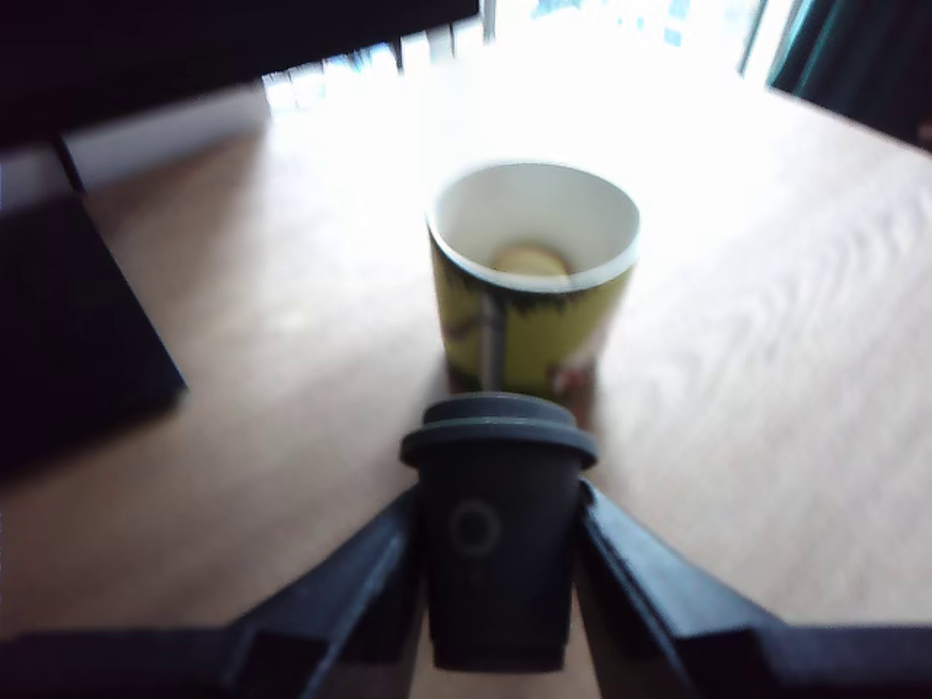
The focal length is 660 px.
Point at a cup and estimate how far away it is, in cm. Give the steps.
Position in the image: (500, 459)
Edge pixels: (498, 393), (498, 670)
Size in pixels = 670 − 393 = 277 px
True size ≈ 4.5 cm
Depth = focal length × true size / size in pixels = 660 × 4.5 / 277 = 10.7 cm
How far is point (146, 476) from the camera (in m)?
0.24
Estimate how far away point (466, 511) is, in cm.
11.0
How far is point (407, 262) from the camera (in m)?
0.32
